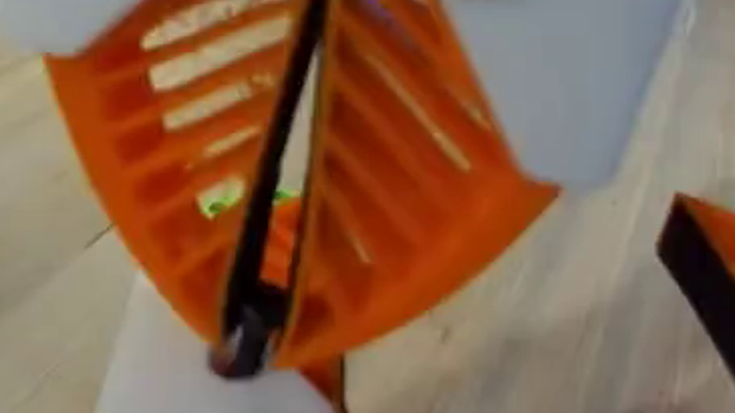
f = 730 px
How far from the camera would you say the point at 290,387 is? 154 millimeters.
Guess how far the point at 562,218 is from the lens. 459 millimeters.
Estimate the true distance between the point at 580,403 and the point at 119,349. 273 millimeters.
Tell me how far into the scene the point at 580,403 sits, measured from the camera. 352 millimeters.
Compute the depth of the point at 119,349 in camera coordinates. 129 millimeters.
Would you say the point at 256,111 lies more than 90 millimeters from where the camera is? Yes.
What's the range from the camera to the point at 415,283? 134 millimeters.
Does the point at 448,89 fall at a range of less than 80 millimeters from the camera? No.
